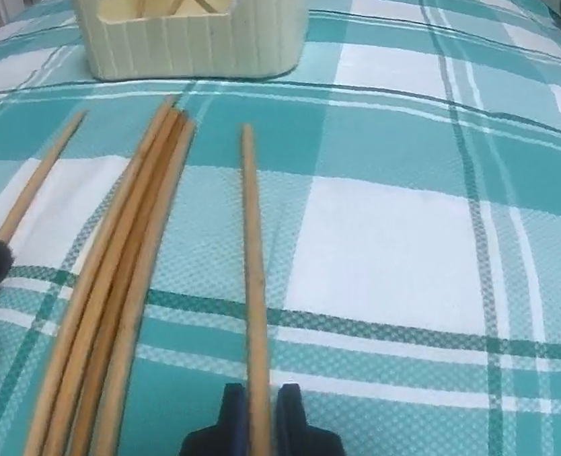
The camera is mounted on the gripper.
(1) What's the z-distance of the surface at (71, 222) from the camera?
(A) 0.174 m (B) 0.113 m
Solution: (A) 0.174 m
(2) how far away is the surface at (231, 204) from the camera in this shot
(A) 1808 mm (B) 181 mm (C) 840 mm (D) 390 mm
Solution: (B) 181 mm
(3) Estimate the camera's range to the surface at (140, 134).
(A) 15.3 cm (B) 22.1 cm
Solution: (B) 22.1 cm
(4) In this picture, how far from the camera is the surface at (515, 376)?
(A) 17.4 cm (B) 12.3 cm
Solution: (B) 12.3 cm
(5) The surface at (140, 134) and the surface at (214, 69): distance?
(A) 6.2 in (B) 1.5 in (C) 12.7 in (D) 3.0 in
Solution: (D) 3.0 in
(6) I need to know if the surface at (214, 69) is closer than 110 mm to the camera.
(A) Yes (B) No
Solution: (B) No
